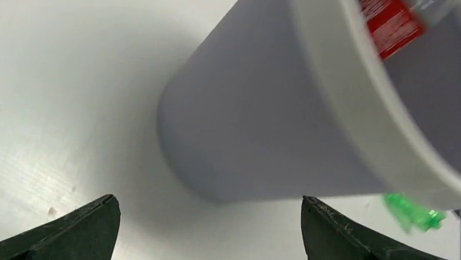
Exercise: find the lateral displacement from the fingertips to the white bin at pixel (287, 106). I need it in millimetres. Digits only. Use signs: + is right.
47

how far do the fingers have to go forward to get to the white bin
I need it in millimetres. Digits only.
81

